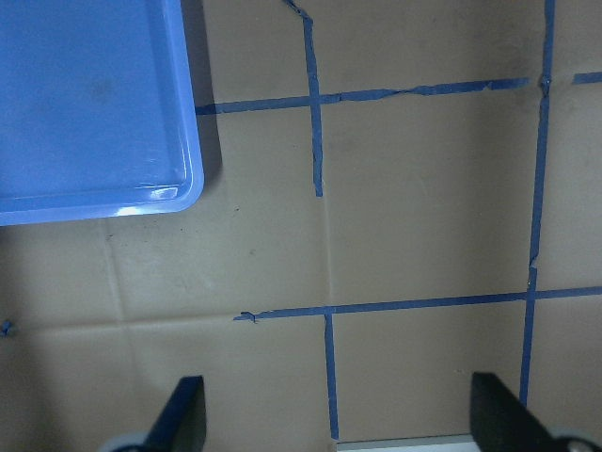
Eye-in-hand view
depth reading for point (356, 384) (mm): 538
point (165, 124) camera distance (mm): 455
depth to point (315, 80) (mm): 441
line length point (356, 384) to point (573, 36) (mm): 450
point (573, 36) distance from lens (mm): 430
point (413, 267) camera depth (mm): 496
